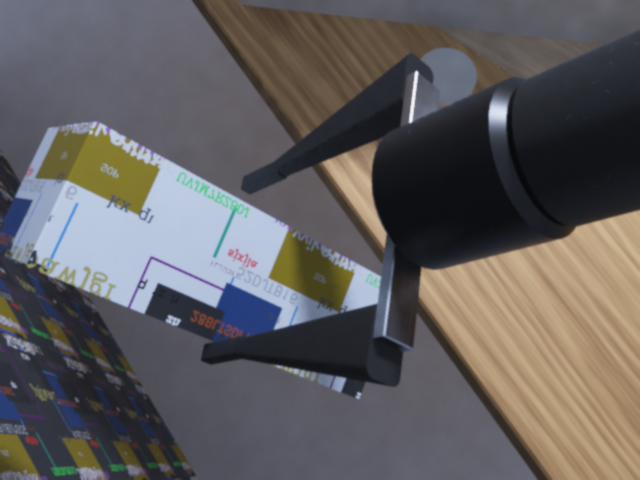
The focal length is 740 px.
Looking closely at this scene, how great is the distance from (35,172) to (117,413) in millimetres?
633

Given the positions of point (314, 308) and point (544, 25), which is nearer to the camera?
point (314, 308)

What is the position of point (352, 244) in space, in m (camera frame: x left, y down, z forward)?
(-0.057, 0.008, 1.295)

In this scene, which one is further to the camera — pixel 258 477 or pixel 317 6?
pixel 258 477

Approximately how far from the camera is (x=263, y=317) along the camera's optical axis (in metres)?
0.368

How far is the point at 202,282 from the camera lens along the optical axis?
1.137ft

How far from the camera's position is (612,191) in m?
0.217

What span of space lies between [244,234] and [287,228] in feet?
0.082

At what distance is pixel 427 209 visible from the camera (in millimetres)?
252

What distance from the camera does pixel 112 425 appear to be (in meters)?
0.857

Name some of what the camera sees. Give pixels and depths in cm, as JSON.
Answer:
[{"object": "box", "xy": [172, 243], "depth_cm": 33.6}]

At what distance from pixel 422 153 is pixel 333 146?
99mm

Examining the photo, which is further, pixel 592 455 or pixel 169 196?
pixel 592 455

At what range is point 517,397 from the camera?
48.3 centimetres

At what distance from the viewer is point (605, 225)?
20.34 inches

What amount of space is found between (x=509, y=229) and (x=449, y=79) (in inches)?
12.05

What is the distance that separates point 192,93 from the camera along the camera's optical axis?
54.19 inches

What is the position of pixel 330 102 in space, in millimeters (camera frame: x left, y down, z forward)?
(-8, -101, 543)
